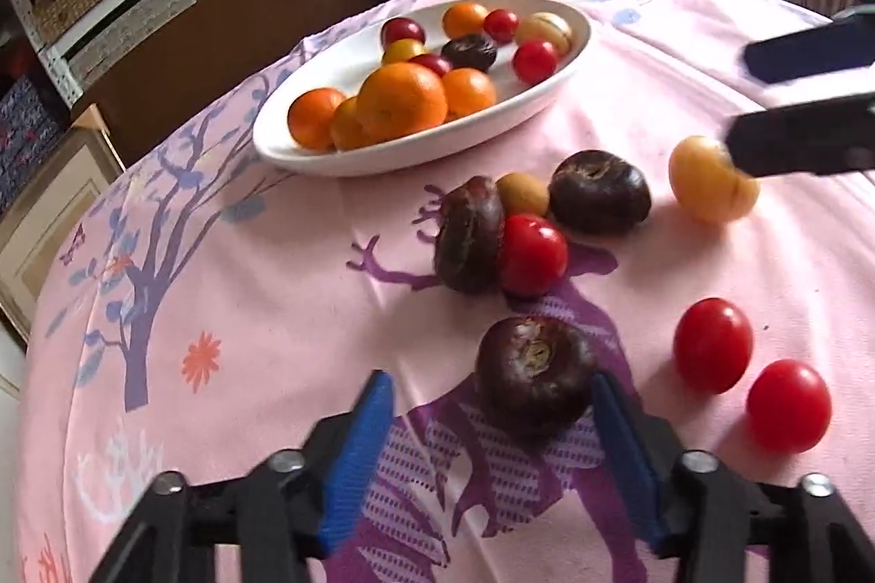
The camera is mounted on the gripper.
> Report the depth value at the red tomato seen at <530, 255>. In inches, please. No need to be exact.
Roughly 6 in
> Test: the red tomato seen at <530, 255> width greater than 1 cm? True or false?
True
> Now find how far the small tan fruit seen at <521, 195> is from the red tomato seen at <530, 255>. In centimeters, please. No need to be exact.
Roughly 3 cm
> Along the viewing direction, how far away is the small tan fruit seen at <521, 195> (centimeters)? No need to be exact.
Roughly 17 cm
